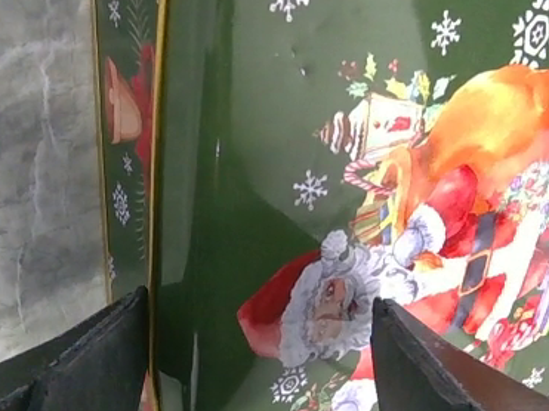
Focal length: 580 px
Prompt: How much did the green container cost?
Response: Can't tell from the photo.

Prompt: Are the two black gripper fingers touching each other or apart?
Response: The two gripper fingers are apart.

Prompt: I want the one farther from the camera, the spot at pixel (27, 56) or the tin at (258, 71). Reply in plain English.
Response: My answer is the spot at pixel (27, 56).

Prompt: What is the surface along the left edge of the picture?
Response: It is a grey surface with pale, marble-like streaks.

